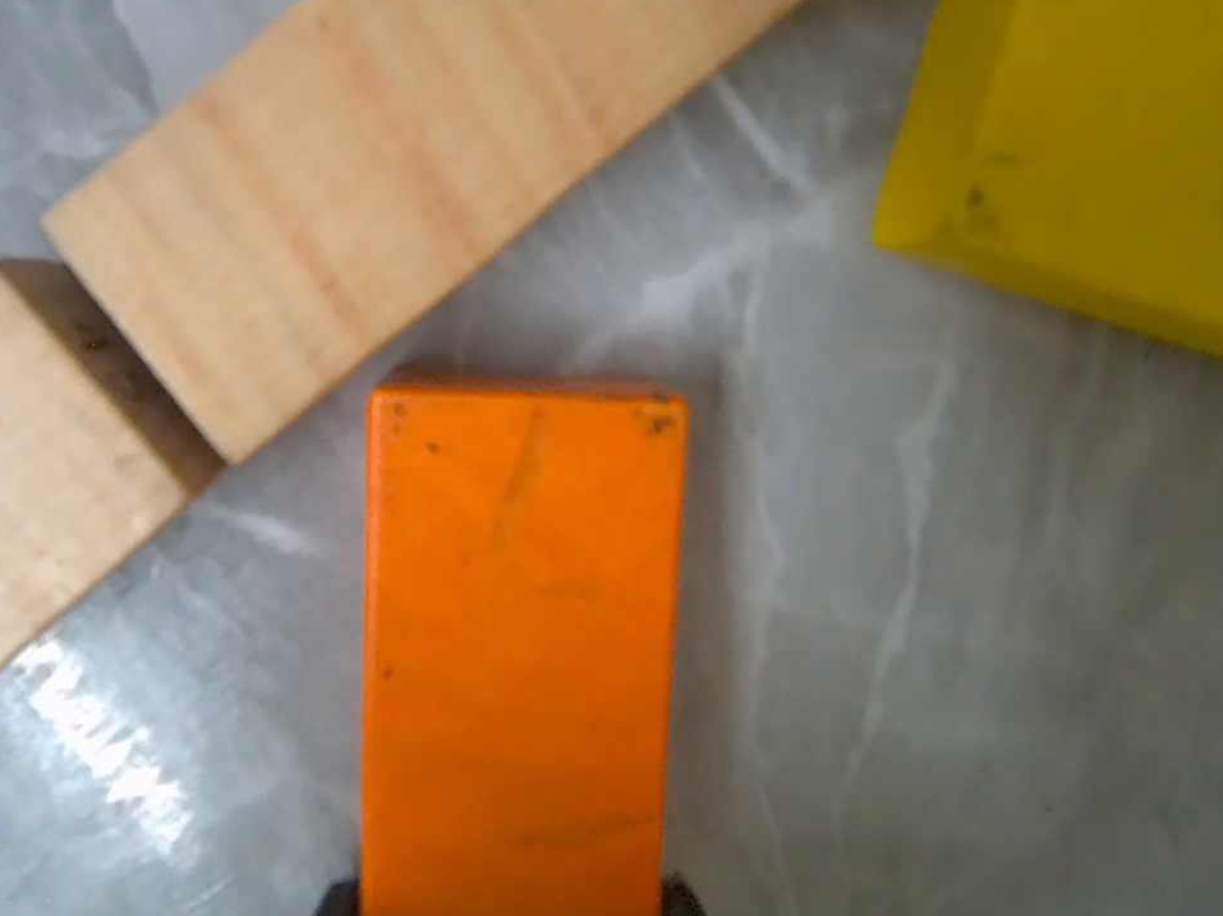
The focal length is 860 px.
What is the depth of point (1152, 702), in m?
0.102
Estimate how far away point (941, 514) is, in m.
0.096
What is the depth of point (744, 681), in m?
0.097
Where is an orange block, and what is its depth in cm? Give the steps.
Pixel: (523, 610)
Edges: (361, 797), (664, 801)
Span in the image = sqrt((664 - 361)^2 + (801 - 797)^2) = 303 px
True span: about 2.8 cm
Depth = focal length * true span / span in the image = 860 * 2.8 / 303 = 7.9 cm
